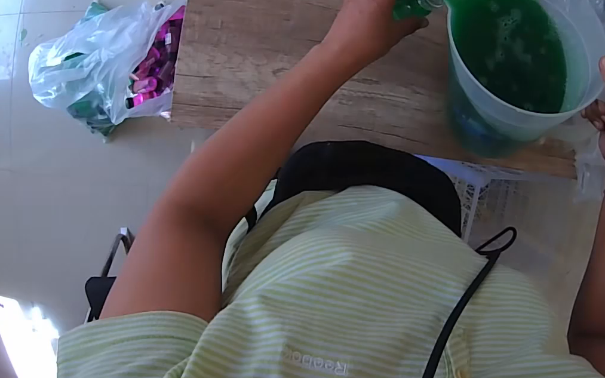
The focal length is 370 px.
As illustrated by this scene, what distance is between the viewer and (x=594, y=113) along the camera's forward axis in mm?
293

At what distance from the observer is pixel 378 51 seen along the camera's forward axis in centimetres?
34.3

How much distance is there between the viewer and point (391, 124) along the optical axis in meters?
0.523

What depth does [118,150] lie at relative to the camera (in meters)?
1.162

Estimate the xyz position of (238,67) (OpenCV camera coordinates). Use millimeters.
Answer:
(-86, -161, 469)

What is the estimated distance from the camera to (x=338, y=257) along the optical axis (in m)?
0.214

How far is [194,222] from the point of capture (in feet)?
0.881

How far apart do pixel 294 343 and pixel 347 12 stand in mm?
300

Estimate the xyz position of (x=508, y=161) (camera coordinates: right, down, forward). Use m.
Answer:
(0.356, -0.044, 0.567)

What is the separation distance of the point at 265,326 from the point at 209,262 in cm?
11.7

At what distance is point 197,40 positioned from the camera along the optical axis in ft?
1.470

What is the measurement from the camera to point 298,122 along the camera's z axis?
1.071 feet

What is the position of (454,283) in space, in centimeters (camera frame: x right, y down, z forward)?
(9.9, 6.3, 22.3)

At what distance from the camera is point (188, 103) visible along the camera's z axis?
473 millimetres

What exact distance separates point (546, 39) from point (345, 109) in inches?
11.33
